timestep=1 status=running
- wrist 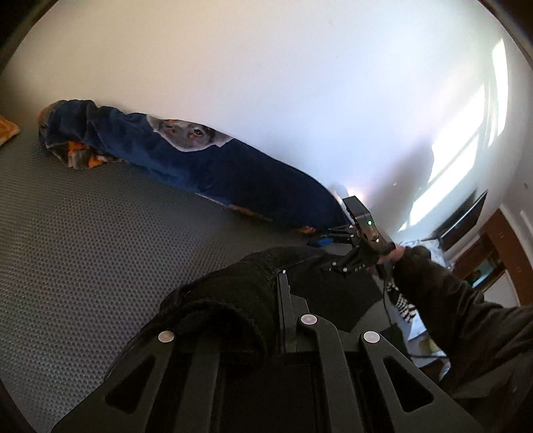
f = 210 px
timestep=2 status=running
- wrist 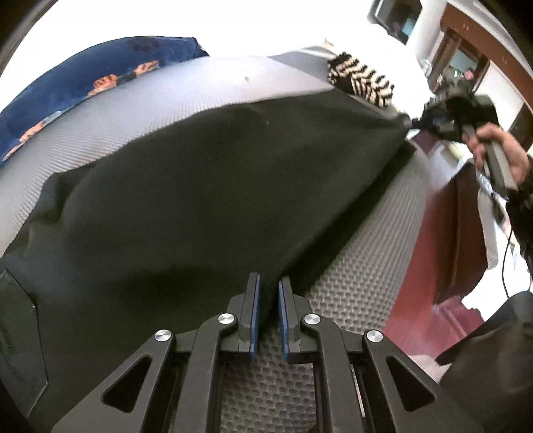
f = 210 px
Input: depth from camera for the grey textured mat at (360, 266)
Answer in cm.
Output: approximately 15.6 centimetres
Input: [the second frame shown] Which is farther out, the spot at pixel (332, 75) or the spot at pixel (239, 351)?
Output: the spot at pixel (332, 75)
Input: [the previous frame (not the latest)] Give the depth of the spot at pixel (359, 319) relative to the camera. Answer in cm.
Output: approximately 43.9 centimetres
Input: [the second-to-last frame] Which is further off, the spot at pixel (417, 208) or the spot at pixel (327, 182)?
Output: the spot at pixel (417, 208)
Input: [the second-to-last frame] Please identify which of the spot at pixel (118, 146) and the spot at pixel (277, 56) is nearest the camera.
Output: the spot at pixel (118, 146)
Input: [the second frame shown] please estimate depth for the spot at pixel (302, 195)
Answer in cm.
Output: approximately 16.6 centimetres
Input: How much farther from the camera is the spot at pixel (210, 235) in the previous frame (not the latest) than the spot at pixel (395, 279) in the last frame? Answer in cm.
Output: 15.3 centimetres
